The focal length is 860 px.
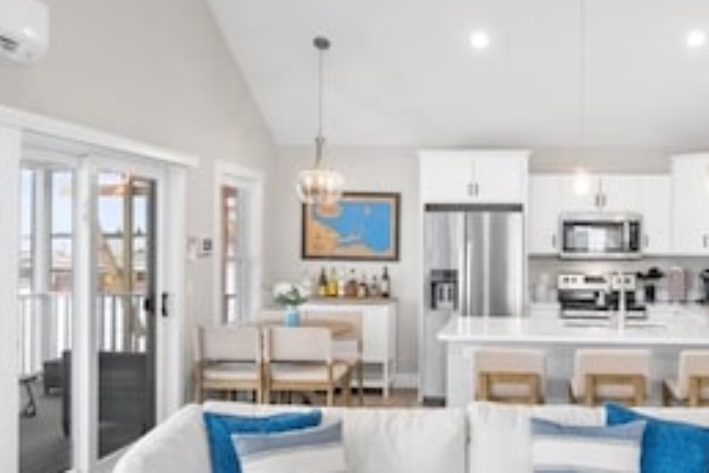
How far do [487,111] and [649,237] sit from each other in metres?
1.77

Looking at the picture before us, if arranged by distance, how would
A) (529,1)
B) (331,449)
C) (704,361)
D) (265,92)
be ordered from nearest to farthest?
(331,449)
(704,361)
(529,1)
(265,92)

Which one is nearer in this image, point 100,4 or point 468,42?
point 100,4

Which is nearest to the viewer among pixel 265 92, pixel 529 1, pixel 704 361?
pixel 704 361

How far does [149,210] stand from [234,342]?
106cm

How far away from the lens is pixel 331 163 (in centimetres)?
812

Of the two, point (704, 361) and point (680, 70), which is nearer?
point (704, 361)

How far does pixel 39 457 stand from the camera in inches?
191

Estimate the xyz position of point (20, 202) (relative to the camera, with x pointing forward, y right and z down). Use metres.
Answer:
(4.47, -1.57, -0.17)

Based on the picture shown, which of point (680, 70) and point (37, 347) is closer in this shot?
point (37, 347)

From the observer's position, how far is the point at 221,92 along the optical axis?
683 centimetres

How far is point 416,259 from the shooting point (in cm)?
804

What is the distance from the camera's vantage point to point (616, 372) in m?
4.53

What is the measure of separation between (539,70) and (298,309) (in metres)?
2.71

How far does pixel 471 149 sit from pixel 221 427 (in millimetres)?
5022

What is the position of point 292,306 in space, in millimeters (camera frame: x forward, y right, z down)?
(6939, -449, 553)

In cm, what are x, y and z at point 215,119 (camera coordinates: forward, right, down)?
(673, -100, -88)

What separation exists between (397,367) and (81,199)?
375cm

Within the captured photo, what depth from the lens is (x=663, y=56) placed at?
6.44m

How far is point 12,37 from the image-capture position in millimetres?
3903

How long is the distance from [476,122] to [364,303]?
1.89 metres

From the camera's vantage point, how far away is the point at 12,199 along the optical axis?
4.16 m

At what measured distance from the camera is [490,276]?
7162 millimetres
